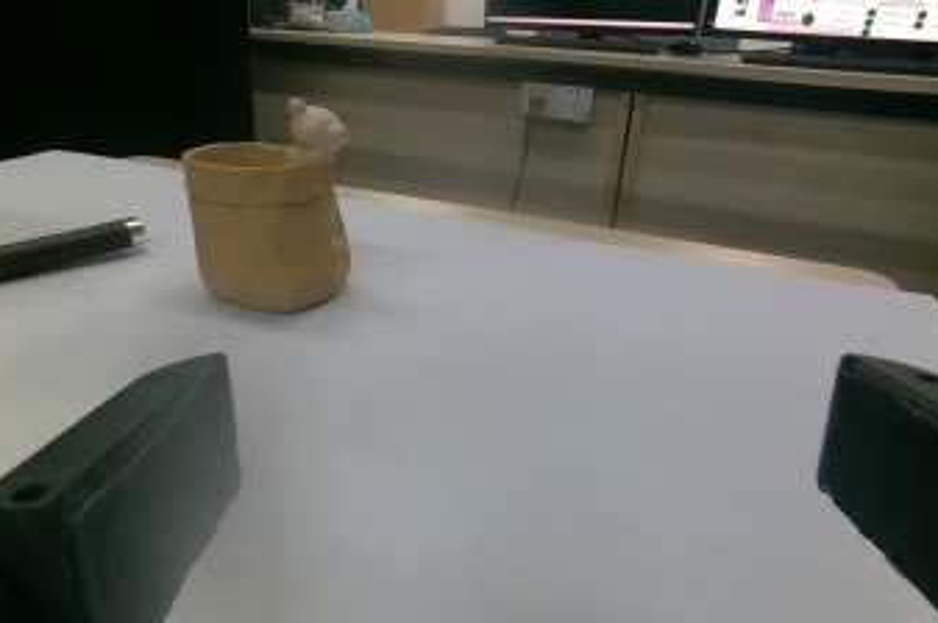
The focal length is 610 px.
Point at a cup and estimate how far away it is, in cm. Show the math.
Pixel: (265, 215)
Endpoints: (196, 236), (337, 214)
Span in pixels = sqrt((337 - 196)^2 + (236 - 214)^2) = 143 px
Actual span ≈ 7.4 cm
Depth = focal length * actual span / span in pixels = 610 * 7.4 / 143 = 31.6 cm
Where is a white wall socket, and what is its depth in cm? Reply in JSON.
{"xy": [560, 104], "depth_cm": 141.8}
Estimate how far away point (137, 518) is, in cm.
6.2
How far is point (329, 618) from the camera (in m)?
0.17
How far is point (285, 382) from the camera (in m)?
0.27
